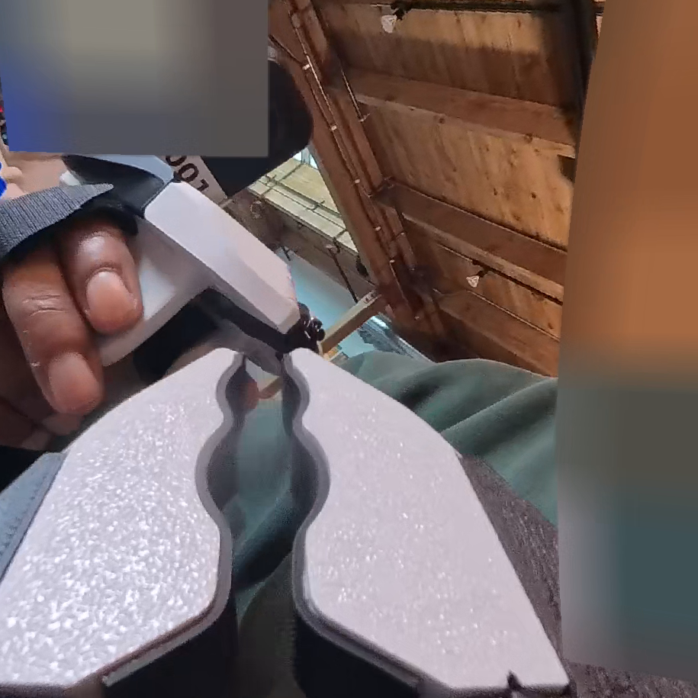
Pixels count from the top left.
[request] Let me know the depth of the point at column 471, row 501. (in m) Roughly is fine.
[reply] about 0.09 m
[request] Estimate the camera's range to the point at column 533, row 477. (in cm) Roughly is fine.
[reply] about 30 cm
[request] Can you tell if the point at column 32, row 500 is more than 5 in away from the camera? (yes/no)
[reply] no
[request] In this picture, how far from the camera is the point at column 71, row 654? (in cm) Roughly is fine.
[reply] about 6 cm
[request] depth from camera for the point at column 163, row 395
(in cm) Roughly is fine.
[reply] about 11 cm
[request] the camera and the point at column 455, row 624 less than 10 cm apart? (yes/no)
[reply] yes
